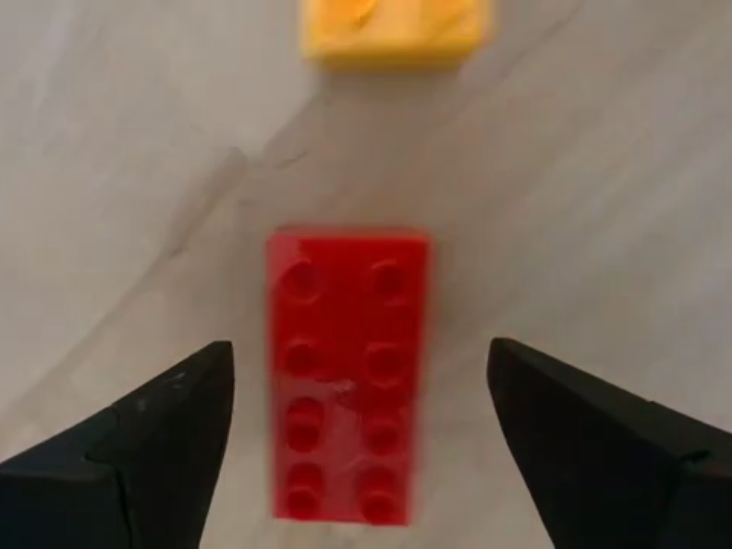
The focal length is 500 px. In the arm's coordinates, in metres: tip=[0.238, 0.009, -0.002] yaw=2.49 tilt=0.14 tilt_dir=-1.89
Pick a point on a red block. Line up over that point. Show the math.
Red block: at (346, 374)
Going straight down, the gripper lands at: (360, 365)
Error right in the image ≈ -0.003 m
Error up in the image ≈ 0.004 m
Image right, in the arm's axes = (cos(yaw), sin(yaw)) = (cos(2.49), sin(2.49)) = (-0.795, 0.606)
Image up, in the arm's axes = (-sin(yaw), cos(yaw)) = (-0.606, -0.795)
Move = error right * image right + error up * image up = -0.003 * (-0.795, 0.606) + 0.004 * (-0.606, -0.795) = (0.000, -0.005) m
Goal = tip + move = (0.238, 0.009) + (0.000, -0.005) = (0.238, 0.004) m
Distance to move = sqrt(0.000^2 + (-0.005)^2) = 0.005 m
Already lined up (within 0.02 m)? 0.005 < 0.02, so yes
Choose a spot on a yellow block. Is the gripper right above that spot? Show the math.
Yellow block: at (397, 31)
Going straight down, the gripper lands at: (360, 365)
Error right in the image ≈ 0.005 m
Error up in the image ≈ 0.066 m
Image right, in the arm's axes = (cos(yaw), sin(yaw)) = (cos(2.49), sin(2.49)) = (-0.795, 0.606)
Image up, in the arm's axes = (-sin(yaw), cos(yaw)) = (-0.606, -0.795)
Move = error right * image right + error up * image up = 0.005 * (-0.795, 0.606) + 0.066 * (-0.606, -0.795) = (-0.044, -0.049) m
Goal = tip + move = (0.238, 0.009) + (-0.044, -0.049) = (0.194, -0.040) m
Distance to move = sqrt((-0.044)^2 + (-0.049)^2) = 0.066 m
Lined up (within 0.02 m)? 0.066 >= 0.02, so no
